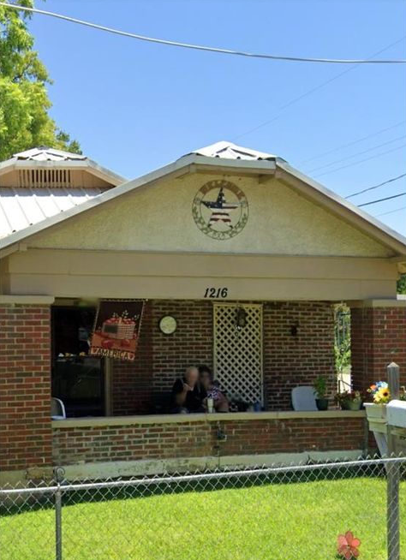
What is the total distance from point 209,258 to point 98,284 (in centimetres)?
154

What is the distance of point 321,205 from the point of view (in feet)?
33.2

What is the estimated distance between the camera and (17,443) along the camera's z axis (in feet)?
29.0

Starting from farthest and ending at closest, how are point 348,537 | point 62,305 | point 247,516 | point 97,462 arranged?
point 62,305 → point 97,462 → point 247,516 → point 348,537

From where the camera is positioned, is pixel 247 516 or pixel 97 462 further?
pixel 97 462

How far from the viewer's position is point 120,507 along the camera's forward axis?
321 inches

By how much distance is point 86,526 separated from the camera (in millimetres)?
7333

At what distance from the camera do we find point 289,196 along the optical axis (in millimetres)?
10194

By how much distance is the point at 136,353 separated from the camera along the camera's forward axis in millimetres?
12134

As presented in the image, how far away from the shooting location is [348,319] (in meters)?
21.9

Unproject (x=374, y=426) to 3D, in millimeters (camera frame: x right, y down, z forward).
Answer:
(2247, 1922, 9654)

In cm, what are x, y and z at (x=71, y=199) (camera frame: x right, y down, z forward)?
(-221, -136, 1242)

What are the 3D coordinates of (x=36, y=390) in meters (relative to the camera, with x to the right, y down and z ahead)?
(-2.02, 1.35, 8.96)

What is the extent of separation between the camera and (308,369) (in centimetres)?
1309

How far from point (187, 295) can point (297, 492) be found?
114 inches

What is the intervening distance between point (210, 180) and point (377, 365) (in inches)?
139

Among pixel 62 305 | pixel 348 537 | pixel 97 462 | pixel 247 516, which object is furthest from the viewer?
pixel 62 305

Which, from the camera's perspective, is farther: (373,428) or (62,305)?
(62,305)

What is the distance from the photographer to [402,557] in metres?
6.39

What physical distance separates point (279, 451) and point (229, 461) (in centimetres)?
73

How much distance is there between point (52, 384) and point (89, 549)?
5555mm

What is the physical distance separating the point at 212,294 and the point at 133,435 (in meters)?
2.13
